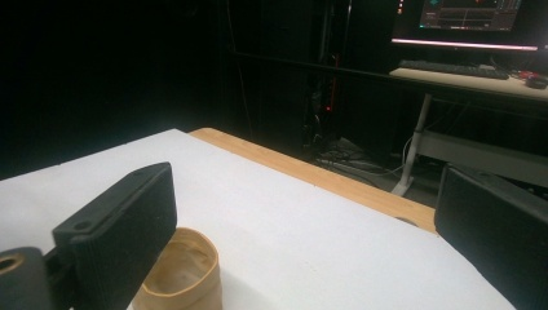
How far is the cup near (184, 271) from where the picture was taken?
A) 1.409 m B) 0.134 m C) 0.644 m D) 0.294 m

D) 0.294 m

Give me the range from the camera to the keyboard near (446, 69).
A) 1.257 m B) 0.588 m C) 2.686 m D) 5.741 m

A) 1.257 m

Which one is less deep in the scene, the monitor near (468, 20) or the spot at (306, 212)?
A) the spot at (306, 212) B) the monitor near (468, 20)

A) the spot at (306, 212)

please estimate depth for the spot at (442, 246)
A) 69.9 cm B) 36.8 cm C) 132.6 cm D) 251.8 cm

B) 36.8 cm

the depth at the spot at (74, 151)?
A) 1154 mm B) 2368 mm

A) 1154 mm

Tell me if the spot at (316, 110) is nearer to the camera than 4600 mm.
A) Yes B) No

A) Yes

